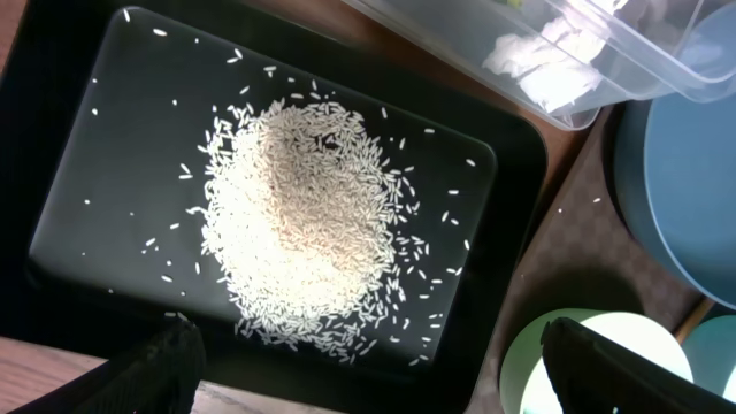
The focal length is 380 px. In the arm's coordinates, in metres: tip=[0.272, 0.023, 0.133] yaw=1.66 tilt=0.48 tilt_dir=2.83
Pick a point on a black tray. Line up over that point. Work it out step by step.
Black tray: at (60, 315)
Going straight down, the gripper lands at: (323, 257)
Offset right in the image ~ -0.142 m
Offset up in the image ~ -0.028 m
Image right, in the arm's axes = (cos(yaw), sin(yaw)) = (cos(1.66), sin(1.66)) = (-0.089, 0.996)
Image up, in the arm's axes = (-sin(yaw), cos(yaw)) = (-0.996, -0.089)
Move = offset right * image right + offset up * image up = -0.142 * (-0.089, 0.996) + (-0.028) * (-0.996, -0.089) = (0.041, -0.139) m
Target = tip + move = (0.272, 0.023) + (0.041, -0.139) = (0.313, -0.116) m
Length of the move = sqrt(0.041**2 + (-0.139)**2) = 0.145 m
Already lined up (within 0.02 m)? 0.145 >= 0.02, so no
